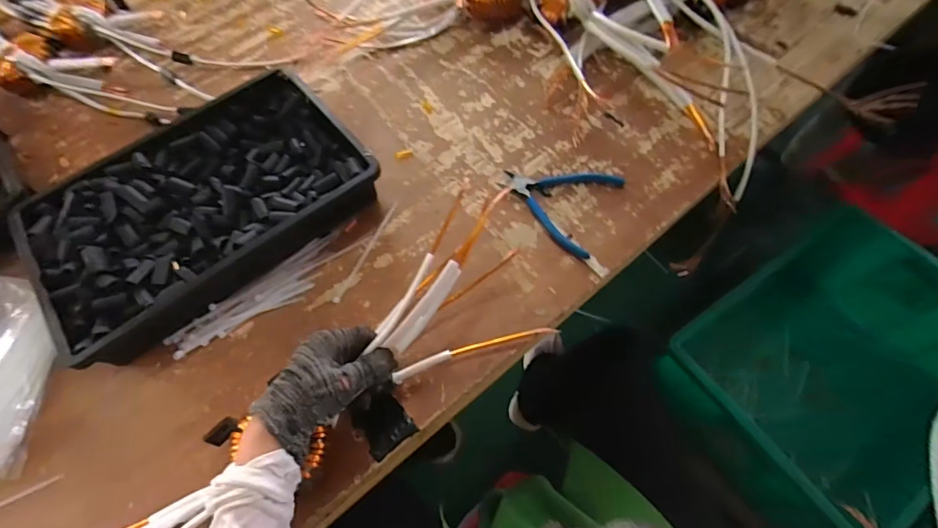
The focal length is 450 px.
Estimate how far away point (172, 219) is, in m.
0.52
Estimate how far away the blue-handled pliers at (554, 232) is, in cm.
55.7
